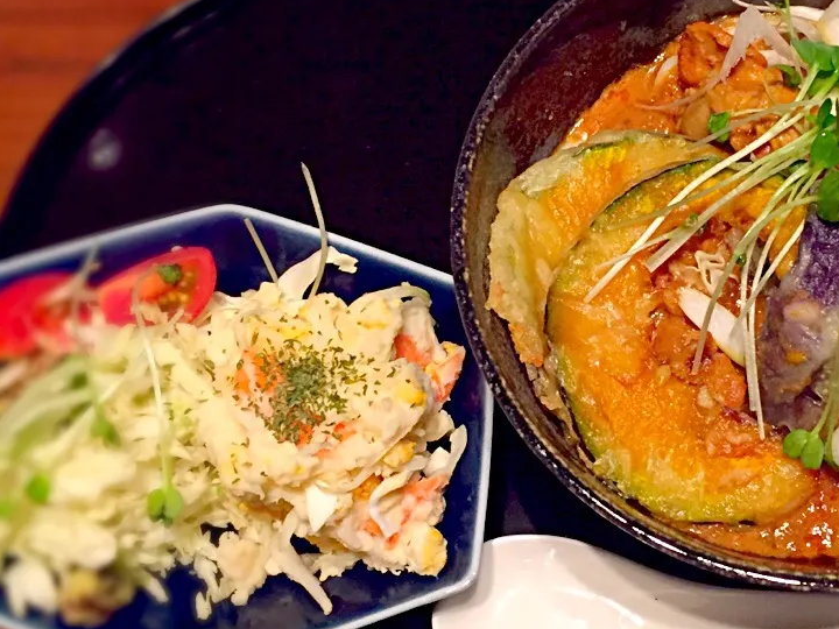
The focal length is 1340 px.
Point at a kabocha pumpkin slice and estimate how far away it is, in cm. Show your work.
Position in the image: (644, 391)
Edge pixels: (585, 234), (714, 521)
Apparent size = sqrt((714 - 585)**2 + (521 - 234)**2) = 315 px
True size ~ 8.1 cm
Distance from the camera = focal length * true size / apparent size = 1340 * 8.1 / 315 = 34.5 cm
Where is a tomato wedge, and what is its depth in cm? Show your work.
Position in the image: (162, 285)
Edge pixels: (99, 303), (214, 270)
Apparent size = sqrt((214 - 99)**2 + (303 - 270)**2) = 120 px
True size ~ 3.3 cm
Distance from the camera = focal length * true size / apparent size = 1340 * 3.3 / 120 = 36.9 cm
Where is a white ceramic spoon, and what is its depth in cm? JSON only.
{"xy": [665, 623], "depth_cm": 36.0}
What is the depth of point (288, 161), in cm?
41.7
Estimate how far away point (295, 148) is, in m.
0.418
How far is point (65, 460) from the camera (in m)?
0.324
